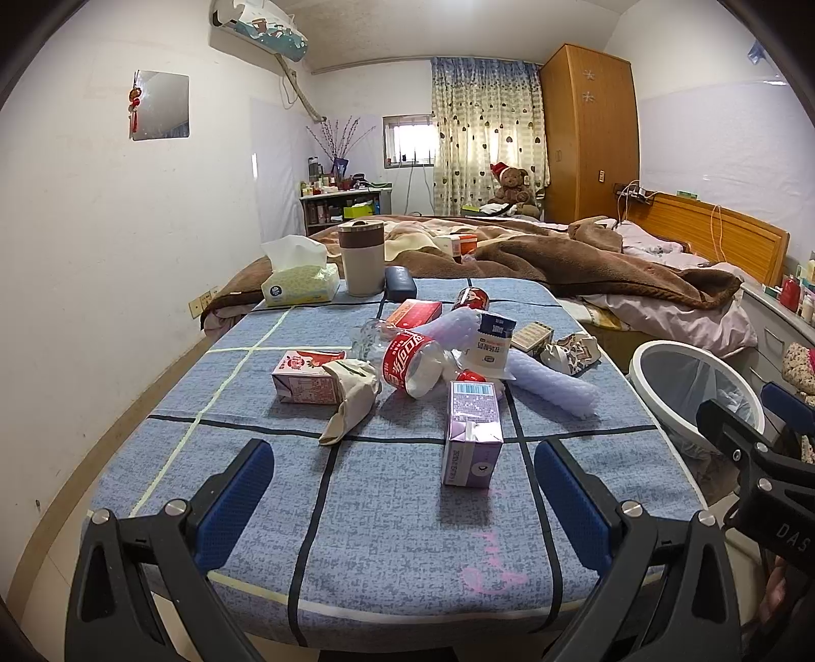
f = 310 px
how wide the purple milk carton near x=473, y=444 is, in cm? No need to be exact. Format: JSON -> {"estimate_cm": 4}
which one closer to camera, the red label near x=403, y=348 or the purple milk carton near x=473, y=444? Format: JSON -> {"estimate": "purple milk carton"}
How far away from the viewer does the red box near x=301, y=380 sit, in cm? No need to be exact. Format: JSON -> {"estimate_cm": 29}
Distance, the purple milk carton near x=473, y=444 to the red box near x=301, y=380, in cm? No need to be exact. Format: JSON -> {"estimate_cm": 18}
